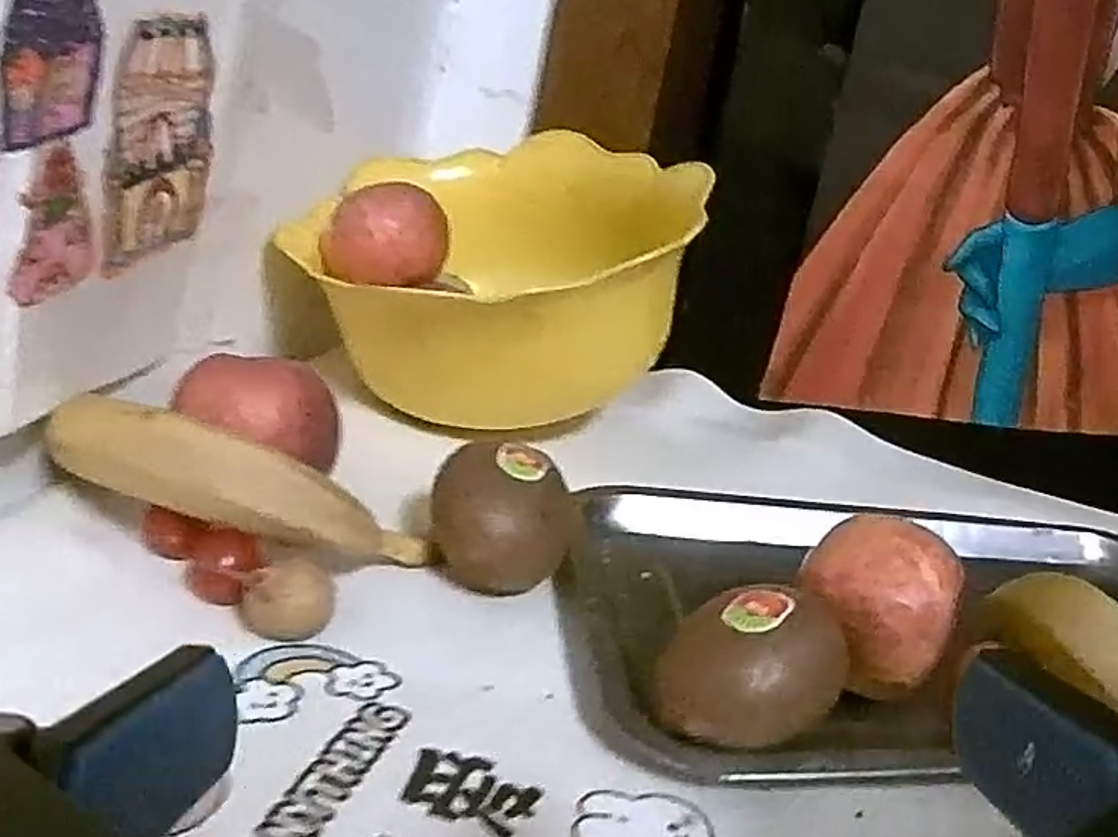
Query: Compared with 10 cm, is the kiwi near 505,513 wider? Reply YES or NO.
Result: NO
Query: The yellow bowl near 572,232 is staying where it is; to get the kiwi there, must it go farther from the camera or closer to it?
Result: farther
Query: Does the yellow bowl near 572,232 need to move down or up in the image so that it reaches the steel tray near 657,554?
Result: down
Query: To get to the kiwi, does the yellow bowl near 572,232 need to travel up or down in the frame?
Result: down
